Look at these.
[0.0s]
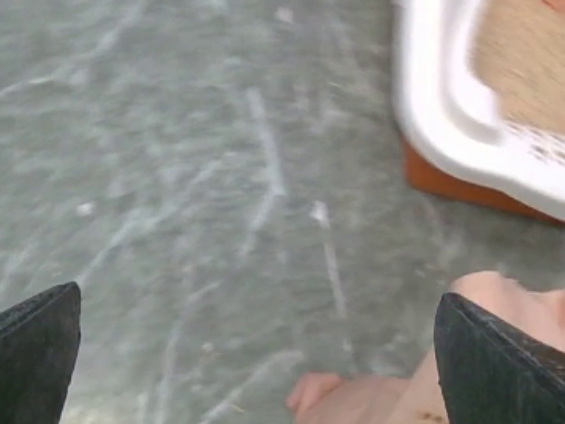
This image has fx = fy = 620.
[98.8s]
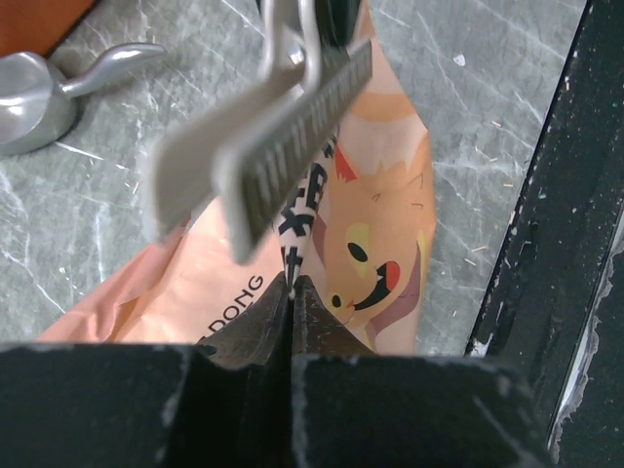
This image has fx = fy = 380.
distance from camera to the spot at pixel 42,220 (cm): 33.3
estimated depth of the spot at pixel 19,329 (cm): 32.0
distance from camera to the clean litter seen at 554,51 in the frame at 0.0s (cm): 57.9
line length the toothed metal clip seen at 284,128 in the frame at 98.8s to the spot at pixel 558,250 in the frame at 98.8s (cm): 25.5
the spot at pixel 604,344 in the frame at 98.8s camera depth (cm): 24.2
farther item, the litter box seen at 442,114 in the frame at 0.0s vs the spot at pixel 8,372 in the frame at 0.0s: litter box seen at 442,114 in the frame at 0.0s
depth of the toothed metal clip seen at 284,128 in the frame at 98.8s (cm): 7.6
